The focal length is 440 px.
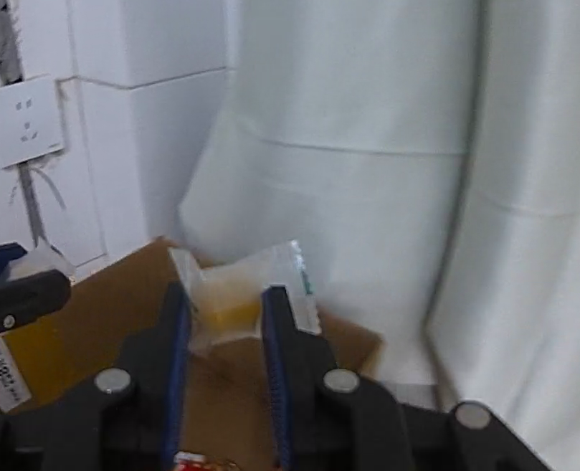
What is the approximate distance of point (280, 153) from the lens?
0.294 metres

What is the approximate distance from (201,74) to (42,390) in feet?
1.186

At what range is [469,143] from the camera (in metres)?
0.269

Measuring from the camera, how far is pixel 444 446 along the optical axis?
2.79 inches

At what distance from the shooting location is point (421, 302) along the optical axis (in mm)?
354

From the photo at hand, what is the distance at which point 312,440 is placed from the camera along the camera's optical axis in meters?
0.073

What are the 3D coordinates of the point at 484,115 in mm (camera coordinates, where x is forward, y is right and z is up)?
(239, 118, 67)

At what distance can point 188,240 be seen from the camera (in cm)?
43.2

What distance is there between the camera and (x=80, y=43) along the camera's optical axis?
1.353 ft

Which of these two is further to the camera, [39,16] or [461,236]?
[39,16]

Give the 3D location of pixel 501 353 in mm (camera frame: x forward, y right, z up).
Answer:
(310, 168, -95)

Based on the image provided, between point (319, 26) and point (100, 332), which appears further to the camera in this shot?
point (100, 332)

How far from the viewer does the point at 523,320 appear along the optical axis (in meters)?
0.291

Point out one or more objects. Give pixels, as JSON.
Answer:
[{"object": "similar clear yellow sachet", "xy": [232, 292]}]

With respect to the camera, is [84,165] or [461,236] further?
[84,165]

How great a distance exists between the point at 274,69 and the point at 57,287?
0.616 ft

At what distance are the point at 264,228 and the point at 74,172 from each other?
0.289 meters

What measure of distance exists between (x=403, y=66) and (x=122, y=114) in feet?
0.932
